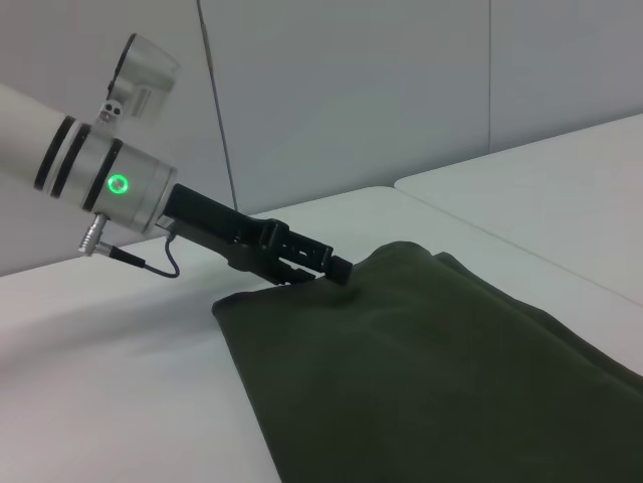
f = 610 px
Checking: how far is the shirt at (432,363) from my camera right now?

Estimated at 429 mm.

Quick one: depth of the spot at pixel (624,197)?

Roughly 681 mm.

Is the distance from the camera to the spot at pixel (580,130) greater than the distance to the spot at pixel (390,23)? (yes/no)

yes

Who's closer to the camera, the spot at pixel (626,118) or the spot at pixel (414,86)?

The spot at pixel (414,86), it seems.

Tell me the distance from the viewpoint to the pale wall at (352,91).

It's roughly 772 mm from the lens.

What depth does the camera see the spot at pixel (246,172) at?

It's 749 mm away.

